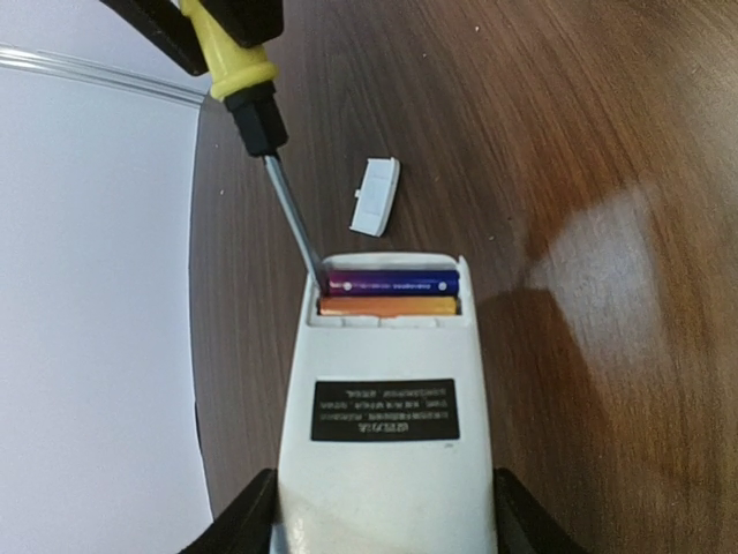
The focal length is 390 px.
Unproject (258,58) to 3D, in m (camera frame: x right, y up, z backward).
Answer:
(-0.030, 0.057, -0.082)

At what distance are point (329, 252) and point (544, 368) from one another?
17.6cm

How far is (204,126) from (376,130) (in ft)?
1.734

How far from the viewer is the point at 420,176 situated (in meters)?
0.219

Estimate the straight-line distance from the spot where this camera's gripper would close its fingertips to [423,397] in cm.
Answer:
2.7

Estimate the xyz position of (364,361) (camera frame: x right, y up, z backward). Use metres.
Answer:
(-0.004, -0.020, -0.103)

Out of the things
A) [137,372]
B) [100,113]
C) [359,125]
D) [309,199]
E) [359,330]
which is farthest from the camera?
[100,113]

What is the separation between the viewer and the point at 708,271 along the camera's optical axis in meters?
0.106

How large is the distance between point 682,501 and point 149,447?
0.606 m

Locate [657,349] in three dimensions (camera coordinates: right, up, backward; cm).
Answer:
(10.5, -2.3, -11.9)

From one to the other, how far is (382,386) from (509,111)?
0.503 feet

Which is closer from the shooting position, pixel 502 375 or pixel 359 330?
pixel 359 330

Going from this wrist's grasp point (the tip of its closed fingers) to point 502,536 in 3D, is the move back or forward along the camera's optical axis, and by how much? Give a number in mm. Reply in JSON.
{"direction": "back", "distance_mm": 19}

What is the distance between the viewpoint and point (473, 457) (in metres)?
0.085

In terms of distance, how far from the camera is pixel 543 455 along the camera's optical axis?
14.9 cm

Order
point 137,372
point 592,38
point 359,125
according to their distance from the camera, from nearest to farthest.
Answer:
point 592,38 → point 359,125 → point 137,372

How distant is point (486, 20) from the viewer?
188mm

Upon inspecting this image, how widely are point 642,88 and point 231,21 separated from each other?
159 mm

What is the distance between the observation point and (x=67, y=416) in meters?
0.410

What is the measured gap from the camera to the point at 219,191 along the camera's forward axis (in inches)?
19.48

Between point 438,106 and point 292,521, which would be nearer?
point 292,521

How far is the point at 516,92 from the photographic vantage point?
0.173 m

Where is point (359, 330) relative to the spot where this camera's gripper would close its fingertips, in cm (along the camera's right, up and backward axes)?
(-0.7, 4.1, -1.7)

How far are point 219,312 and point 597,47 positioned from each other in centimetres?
45.2

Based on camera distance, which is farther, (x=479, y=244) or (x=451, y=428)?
(x=479, y=244)

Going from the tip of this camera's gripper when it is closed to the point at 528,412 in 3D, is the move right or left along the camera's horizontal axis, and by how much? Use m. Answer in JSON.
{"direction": "right", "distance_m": 0.065}

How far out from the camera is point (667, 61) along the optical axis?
115 millimetres
